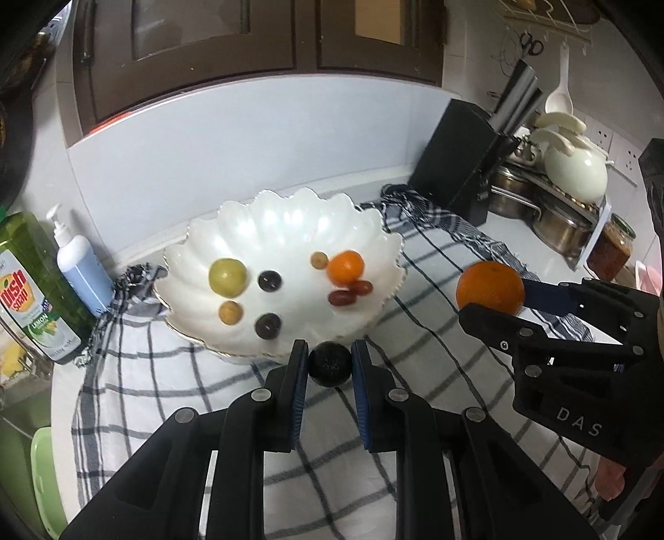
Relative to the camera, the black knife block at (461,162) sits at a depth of 0.357 m.
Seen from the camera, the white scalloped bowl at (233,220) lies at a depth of 0.349 m.
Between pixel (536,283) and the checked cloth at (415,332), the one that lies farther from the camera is the checked cloth at (415,332).
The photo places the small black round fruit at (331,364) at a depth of 0.114 m.
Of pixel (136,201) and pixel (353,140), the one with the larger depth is pixel (353,140).
